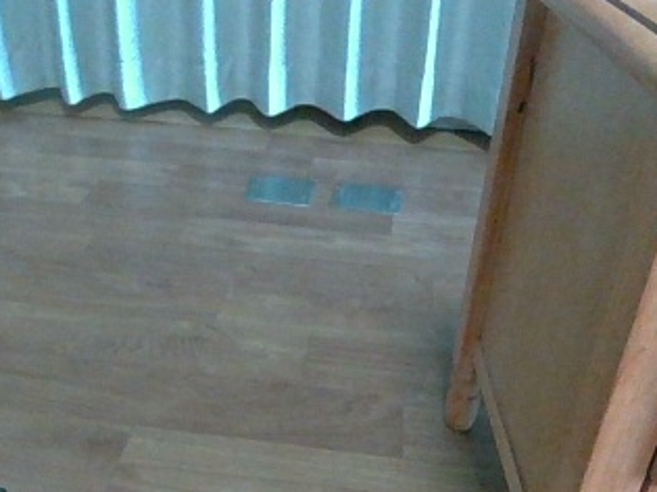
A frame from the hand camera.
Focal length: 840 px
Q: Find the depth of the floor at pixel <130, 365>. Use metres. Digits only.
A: 1.04
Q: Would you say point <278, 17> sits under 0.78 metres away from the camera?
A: nope
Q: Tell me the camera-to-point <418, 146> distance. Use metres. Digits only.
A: 1.85
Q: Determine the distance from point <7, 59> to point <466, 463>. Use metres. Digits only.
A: 1.46
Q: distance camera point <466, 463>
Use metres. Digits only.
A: 0.92
